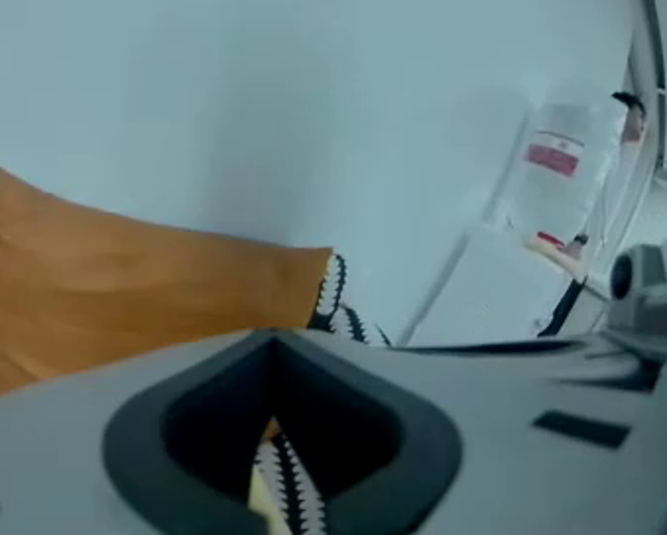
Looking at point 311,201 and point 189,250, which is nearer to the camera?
point 189,250

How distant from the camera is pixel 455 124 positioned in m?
0.678

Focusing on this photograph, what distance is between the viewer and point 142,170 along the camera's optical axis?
0.401 metres

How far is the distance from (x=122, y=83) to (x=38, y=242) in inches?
10.44

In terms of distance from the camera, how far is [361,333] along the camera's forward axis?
640mm

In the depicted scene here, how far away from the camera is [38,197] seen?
0.805ft

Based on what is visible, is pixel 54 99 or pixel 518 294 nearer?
pixel 54 99

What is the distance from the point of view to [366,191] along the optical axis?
0.655m

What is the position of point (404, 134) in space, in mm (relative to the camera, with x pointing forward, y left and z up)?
(620, -167, 288)

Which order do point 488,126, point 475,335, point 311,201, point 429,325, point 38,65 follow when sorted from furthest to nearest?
point 429,325
point 475,335
point 488,126
point 311,201
point 38,65

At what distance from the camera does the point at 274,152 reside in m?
0.498

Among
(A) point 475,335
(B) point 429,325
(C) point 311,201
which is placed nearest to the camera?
(C) point 311,201

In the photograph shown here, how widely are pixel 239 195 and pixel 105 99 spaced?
0.284 m

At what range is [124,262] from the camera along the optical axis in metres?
0.301

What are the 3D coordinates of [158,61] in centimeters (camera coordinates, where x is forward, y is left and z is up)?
(31.8, 25.7, 29.7)

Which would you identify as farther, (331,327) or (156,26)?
(331,327)

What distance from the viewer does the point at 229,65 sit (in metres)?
0.373

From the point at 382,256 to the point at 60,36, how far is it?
2.694 feet

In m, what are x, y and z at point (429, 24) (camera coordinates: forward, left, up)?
(0.497, -0.234, 0.499)

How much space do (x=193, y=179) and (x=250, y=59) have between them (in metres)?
0.229

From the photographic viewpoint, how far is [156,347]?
1.123ft

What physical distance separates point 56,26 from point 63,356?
464mm

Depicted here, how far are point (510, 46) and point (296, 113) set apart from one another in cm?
67.9
